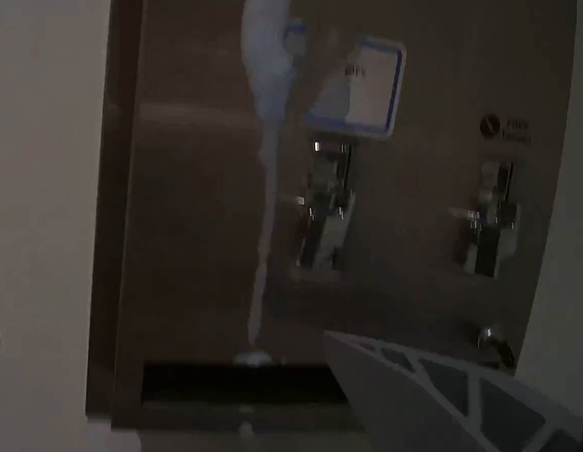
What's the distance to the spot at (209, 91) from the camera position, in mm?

About 283 millimeters

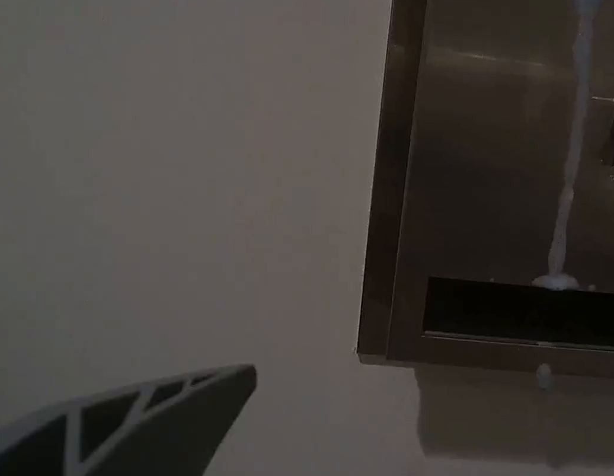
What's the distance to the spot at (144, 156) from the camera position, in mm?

About 373 millimeters

